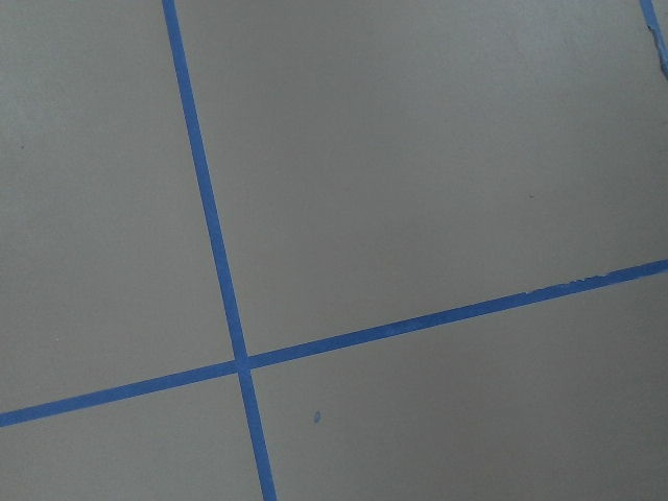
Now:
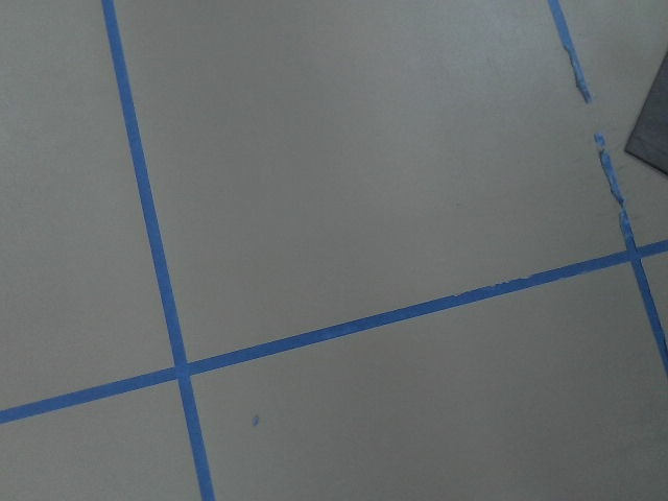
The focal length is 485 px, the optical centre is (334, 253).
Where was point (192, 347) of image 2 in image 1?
[252, 340]
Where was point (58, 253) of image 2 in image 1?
[117, 241]
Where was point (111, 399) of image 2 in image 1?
[170, 391]
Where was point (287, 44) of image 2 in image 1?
[351, 24]
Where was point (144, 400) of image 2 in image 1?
[204, 393]
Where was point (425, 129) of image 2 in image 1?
[496, 116]
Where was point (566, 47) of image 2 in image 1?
[650, 27]
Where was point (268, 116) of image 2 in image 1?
[331, 101]
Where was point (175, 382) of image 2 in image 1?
[235, 376]
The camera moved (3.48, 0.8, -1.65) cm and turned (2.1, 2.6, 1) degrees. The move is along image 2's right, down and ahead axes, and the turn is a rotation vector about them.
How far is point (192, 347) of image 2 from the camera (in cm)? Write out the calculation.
In image 1: (252, 340)
Lens distortion: small
Without the rotation = (252, 340) rotated by (-2.1, -2.6, -1) degrees = (230, 361)
Disparity in x = 230 - 192 = 38 px
Pixels from centre = 230 - 334 = -104 px
Depth = (focal length · move right - pixels from centre · move ahead) / disparity = (485 · 3.48 - (-104) · (-1.65)) / 38 = (1687.8 - 171.6) / 38 = 1516.2 / 38 = 39.9 cm
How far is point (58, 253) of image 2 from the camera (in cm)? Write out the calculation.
In image 1: (117, 241)
Lens distortion: small
Without the rotation = (117, 241) rotated by (-2.1, -2.6, -1) degrees = (90, 263)
Disparity in x = 90 - 58 = 32 px
Pixels from centre = 90 - 334 = -244 px
Depth = (focal length · move right - pixels from centre · move ahead) / disparity = (485 · 3.48 - (-244) · (-1.65)) / 32 = (1687.8 - 402.6) / 32 = 1285.2 / 32 = 40.2 cm
